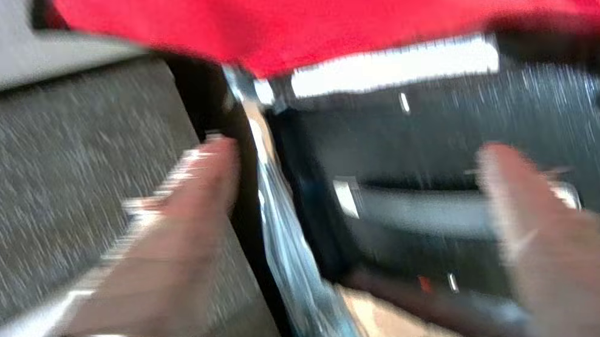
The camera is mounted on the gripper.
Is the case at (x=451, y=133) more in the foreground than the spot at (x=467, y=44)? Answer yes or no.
No

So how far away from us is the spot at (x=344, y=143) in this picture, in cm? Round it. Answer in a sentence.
That's 34 centimeters.

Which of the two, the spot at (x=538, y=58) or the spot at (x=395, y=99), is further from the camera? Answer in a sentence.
The spot at (x=395, y=99) is further away.

